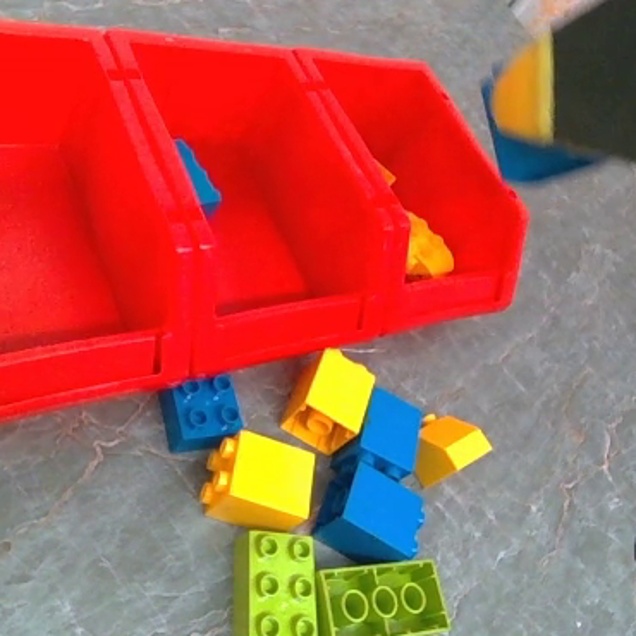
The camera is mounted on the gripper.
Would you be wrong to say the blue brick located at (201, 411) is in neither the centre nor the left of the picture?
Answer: yes
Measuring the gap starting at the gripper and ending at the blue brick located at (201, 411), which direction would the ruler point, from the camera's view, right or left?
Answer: left
